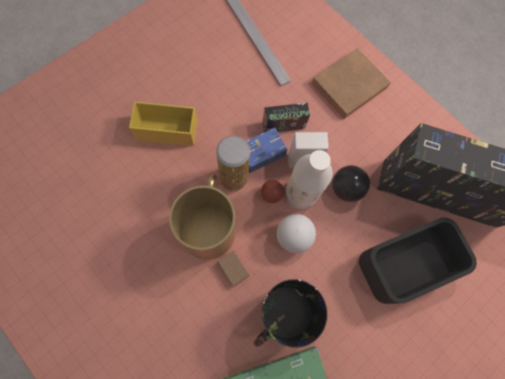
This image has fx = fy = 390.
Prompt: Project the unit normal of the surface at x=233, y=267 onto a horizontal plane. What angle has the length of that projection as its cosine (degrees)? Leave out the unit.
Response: 90

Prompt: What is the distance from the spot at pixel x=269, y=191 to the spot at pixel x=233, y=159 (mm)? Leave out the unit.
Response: 115

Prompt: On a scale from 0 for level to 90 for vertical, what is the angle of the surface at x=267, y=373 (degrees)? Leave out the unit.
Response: 0

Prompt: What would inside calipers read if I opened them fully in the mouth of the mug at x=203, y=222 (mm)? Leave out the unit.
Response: 92

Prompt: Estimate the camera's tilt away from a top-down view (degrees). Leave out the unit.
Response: 17

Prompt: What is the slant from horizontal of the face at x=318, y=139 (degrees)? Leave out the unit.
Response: 0

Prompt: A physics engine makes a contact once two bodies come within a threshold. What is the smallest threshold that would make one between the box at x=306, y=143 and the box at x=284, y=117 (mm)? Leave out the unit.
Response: 46

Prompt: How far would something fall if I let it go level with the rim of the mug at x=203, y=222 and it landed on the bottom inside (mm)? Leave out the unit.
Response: 115

